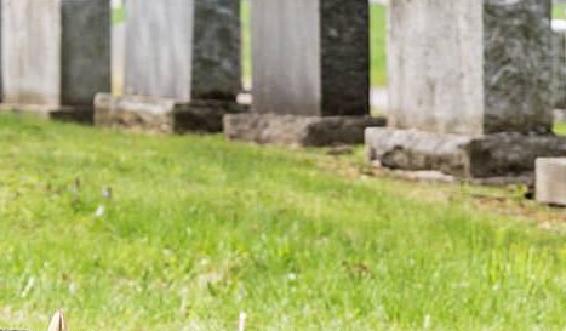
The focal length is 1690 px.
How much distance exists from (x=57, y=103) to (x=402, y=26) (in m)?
4.05

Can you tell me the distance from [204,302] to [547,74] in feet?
14.9

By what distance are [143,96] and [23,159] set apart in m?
3.79

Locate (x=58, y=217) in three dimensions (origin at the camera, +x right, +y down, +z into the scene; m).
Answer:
(-1.00, 0.23, 7.54)

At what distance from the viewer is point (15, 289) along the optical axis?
19.9 feet

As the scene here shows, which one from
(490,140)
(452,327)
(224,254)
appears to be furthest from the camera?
(490,140)

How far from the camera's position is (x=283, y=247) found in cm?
677

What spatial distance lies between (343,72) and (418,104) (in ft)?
4.74

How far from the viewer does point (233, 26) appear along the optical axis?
12.8 m

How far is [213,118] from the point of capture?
501 inches

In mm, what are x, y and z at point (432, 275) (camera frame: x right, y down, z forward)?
(559, 413, 6329)

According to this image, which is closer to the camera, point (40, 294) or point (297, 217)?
point (40, 294)

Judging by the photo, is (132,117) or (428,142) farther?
(132,117)

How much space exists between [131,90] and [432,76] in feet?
12.4

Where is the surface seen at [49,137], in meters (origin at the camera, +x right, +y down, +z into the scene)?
(-1.55, -0.18, 11.17)

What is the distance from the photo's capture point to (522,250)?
6925 mm

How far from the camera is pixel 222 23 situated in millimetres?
12689

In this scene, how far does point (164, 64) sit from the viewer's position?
12.9 metres

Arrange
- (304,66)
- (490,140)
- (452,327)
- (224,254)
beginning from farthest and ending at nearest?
(304,66) → (490,140) → (224,254) → (452,327)

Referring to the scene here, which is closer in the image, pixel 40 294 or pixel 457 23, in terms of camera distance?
pixel 40 294

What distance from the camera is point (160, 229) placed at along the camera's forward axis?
23.6ft

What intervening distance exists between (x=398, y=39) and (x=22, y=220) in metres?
3.73

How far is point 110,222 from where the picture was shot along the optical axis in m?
7.38
